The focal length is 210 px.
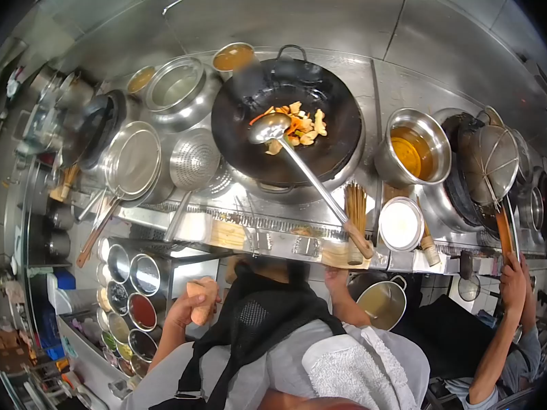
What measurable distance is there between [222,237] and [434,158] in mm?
784

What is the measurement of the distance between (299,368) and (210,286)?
34.2cm

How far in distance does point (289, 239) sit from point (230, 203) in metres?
0.266

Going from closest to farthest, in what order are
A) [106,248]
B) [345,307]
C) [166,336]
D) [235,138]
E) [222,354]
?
1. [222,354]
2. [166,336]
3. [345,307]
4. [235,138]
5. [106,248]

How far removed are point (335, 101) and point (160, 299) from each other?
0.982 metres

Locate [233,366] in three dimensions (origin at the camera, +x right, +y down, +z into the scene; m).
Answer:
(-0.044, 0.182, 0.184)

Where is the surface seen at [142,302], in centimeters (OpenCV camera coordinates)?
(-50.3, 37.6, 63.4)

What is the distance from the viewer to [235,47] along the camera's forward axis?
0.759m

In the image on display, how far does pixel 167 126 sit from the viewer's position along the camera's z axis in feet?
2.809

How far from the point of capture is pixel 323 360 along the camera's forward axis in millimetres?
157

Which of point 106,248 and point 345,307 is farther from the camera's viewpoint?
point 106,248

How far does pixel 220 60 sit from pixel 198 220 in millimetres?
722

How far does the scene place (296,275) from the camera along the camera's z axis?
137.3 centimetres

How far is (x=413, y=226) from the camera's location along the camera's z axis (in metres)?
0.587

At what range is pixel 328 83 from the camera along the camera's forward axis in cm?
60.9

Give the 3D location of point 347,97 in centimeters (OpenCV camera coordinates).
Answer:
(24.3, -35.3, 59.6)

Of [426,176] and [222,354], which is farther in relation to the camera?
[426,176]

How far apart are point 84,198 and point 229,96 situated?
40.58 inches

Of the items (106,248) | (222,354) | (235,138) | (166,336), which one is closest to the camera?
(222,354)

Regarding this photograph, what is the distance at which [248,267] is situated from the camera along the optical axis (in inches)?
57.43

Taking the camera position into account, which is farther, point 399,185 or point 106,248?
point 106,248

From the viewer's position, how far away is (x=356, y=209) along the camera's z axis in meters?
0.655

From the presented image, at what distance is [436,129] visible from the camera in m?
0.487
